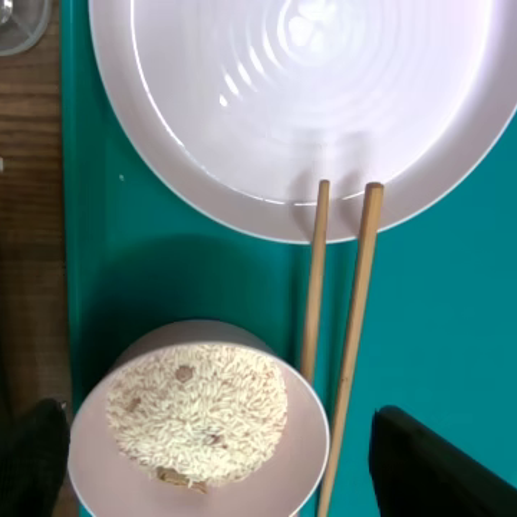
Question: how far ahead of the gripper tips is the big white plate near [279, 94] along its axis
(Unit: meters)
Answer: 0.146 m.

Question: Depth to the bowl near [115, 488], please. (Unit: meters)
Answer: 0.232 m.

Question: Tell me whether the bowl near [115, 488] is left or right of the end effector.
Answer: Left.

Question: Horizontal and vertical move so the jaws point at the big white plate near [279, 94] (meters)?
Answer: Right by 0.026 m, up by 0.047 m.

Question: Up or down in my own frame, to aim at the bowl near [115, 488]?
Answer: Down.

